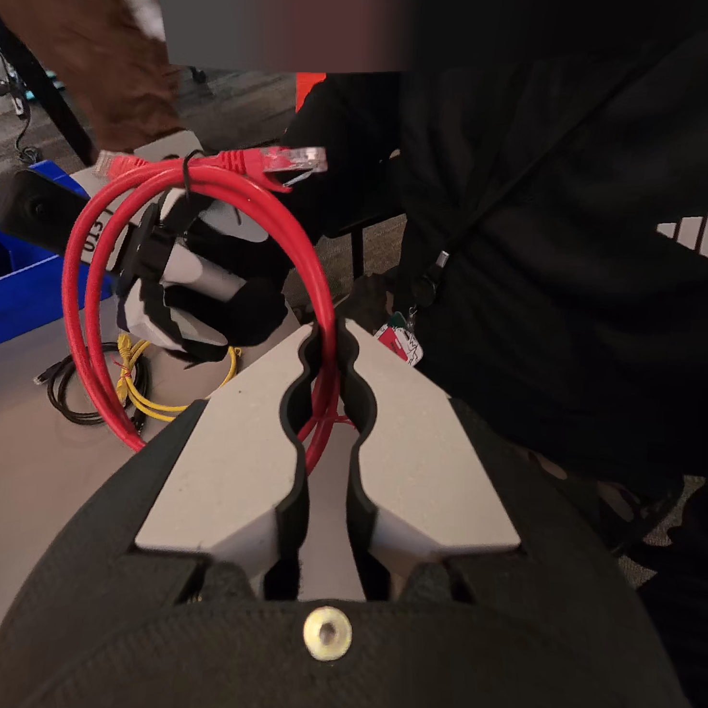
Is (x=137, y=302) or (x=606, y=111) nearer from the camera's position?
(x=137, y=302)

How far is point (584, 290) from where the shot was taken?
0.288 m

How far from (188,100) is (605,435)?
2.518 metres

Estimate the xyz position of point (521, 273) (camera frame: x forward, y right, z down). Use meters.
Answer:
(0.326, 0.134, -0.064)

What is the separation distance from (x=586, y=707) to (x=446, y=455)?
0.042m

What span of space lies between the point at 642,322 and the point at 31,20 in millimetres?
1421

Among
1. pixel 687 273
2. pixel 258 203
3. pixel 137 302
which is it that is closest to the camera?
pixel 258 203

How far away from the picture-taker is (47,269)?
0.464 metres

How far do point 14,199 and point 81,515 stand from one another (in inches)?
10.46

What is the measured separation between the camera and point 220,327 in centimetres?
29.3

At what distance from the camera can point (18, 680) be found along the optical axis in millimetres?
45

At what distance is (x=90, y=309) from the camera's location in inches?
6.80

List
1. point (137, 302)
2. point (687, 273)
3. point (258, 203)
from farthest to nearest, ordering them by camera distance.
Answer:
1. point (687, 273)
2. point (137, 302)
3. point (258, 203)

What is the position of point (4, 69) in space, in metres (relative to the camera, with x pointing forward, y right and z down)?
(2.225, -2.089, -1.691)

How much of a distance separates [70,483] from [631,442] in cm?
56.8

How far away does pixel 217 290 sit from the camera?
0.928 feet

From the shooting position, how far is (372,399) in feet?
0.313

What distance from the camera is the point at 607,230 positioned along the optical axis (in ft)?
0.881

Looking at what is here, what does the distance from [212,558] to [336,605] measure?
0.072ft

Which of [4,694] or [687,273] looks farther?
[687,273]

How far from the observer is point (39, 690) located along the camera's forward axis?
0.044 meters

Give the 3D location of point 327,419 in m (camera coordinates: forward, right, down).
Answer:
(0.143, -0.011, 0.025)
